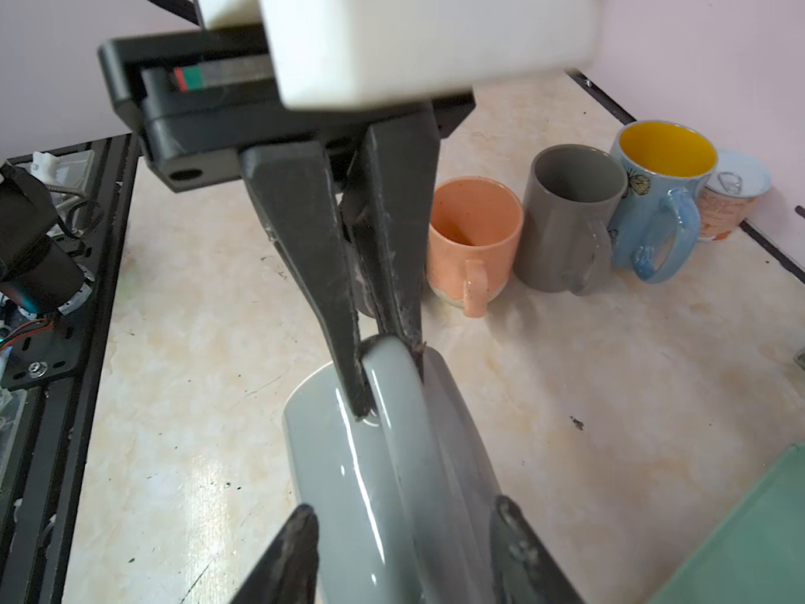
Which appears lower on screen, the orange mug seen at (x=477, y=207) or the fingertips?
the fingertips
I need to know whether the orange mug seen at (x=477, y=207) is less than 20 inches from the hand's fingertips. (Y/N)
Y
